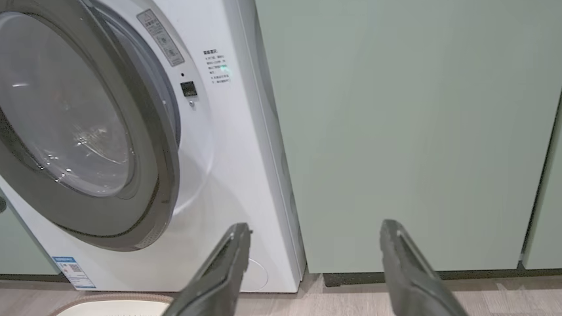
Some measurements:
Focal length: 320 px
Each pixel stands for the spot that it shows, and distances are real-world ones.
1. What's the straight distance from the point at [231, 75] over to the point at [34, 150]? Reply in plain English.
Straight line: 44.2cm.
2. What's the distance to the point at [500, 88] from the camera position? Reply in plain English.
Around 42.6cm.
3. checking depth order, the point at [561, 250] or the point at [34, 150] nearer the camera? Reply in plain English.
The point at [561, 250], I think.
4. Tell me if the point at [376, 211] is nearer to the camera than 90cm. Return a boolean.
True
5. What is the Euclidean distance between the point at [561, 250] and the point at [376, 211]? Reply in plain English.
It's about 35.2cm.
6. Tell me the distance from the viewpoint to the point at [506, 207]. Reply in plain English.
The point at [506, 207] sits about 50.3cm away.
7. How much distance separates the camera from the point at [337, 191]? Reply in plain English.
I'd estimate 55.0cm.
8. Range to the point at [231, 75]? Reply in plain English.
It's roughly 48.6cm from the lens.
